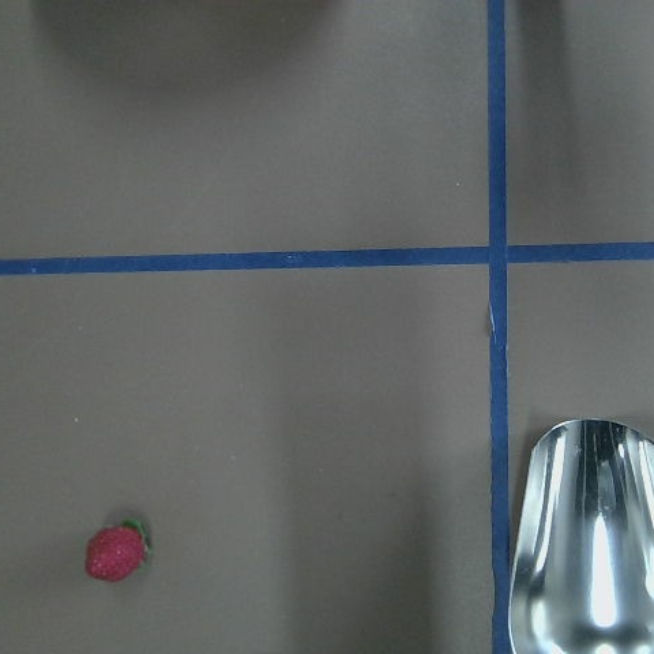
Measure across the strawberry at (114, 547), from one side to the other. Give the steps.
Physical size ≈ 3.1 cm
Edges: (105, 528), (129, 575)
Apparent size = √((129 − 105)² + (575 − 528)²) = 53 px
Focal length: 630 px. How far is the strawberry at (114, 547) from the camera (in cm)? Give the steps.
Distance = focal length × physical size / apparent size = 630 × 3.1 / 53 = 36.8 cm
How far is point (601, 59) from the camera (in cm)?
35.8
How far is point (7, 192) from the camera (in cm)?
39.5
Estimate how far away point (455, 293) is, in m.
0.36
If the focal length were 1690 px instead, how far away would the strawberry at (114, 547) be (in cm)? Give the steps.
Distance = focal length × physical size / apparent size = 1690 × 3.1 / 53 = 98.8 cm
